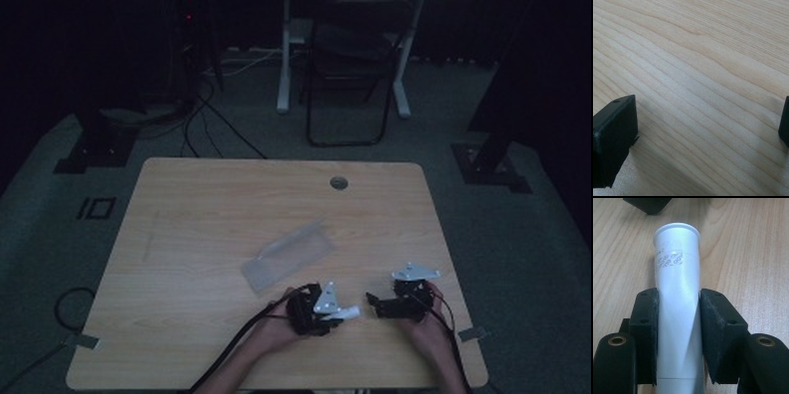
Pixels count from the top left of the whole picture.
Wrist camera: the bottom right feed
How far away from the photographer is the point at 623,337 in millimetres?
71

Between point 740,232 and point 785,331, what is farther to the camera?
point 740,232

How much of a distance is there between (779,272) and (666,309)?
0.079 metres

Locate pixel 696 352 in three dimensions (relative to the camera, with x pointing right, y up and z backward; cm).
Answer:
(0.2, -2.3, -8.8)

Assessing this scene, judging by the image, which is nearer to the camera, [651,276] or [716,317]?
[716,317]

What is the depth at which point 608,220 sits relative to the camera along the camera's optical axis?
147mm

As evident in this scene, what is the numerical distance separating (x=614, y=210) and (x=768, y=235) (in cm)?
10.8

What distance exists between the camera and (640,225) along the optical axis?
147 millimetres

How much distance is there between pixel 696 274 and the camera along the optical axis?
0.334 feet

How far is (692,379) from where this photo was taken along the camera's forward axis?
0.082 metres

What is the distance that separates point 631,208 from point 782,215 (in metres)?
0.105

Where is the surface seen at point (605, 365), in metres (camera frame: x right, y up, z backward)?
(-0.024, -0.020, -0.058)

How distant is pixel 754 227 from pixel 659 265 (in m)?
0.082

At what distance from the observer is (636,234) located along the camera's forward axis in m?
0.143

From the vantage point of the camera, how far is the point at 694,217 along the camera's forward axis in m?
0.153

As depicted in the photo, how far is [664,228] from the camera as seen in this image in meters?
0.107

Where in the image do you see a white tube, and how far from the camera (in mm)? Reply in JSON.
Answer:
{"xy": [678, 315], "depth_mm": 91}

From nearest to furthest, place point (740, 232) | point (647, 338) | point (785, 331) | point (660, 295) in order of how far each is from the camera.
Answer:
point (647, 338) < point (660, 295) < point (785, 331) < point (740, 232)
